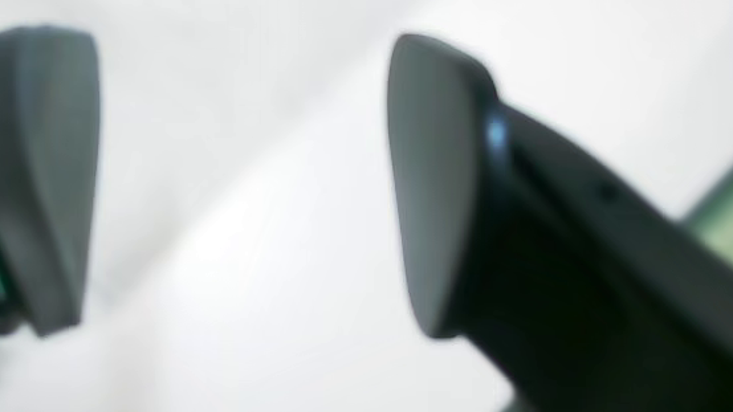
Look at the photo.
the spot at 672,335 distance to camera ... 6.8 centimeters.
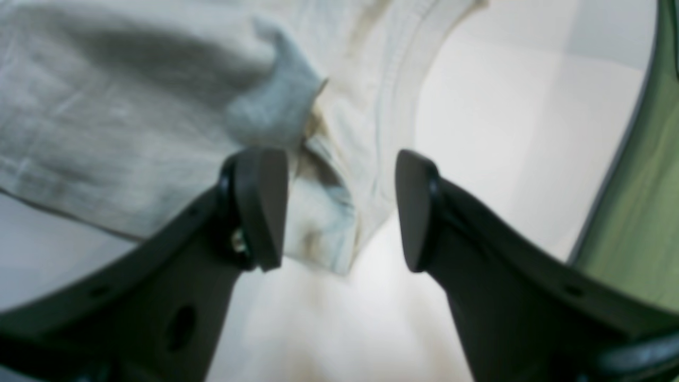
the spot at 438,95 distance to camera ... 19.5 centimeters.
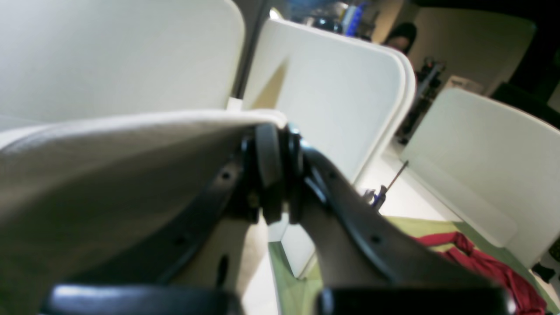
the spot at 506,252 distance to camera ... 100.4 centimeters.
